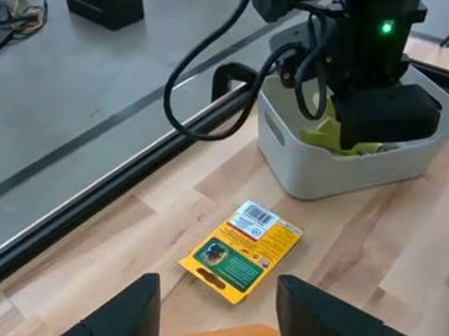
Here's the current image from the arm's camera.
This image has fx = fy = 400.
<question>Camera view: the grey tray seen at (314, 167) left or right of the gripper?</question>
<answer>right</answer>
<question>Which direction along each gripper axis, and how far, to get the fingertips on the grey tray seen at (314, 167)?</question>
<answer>0.123m right, 0.033m down, 0.303m forward</answer>
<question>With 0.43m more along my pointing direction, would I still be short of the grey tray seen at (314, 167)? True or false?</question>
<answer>false</answer>
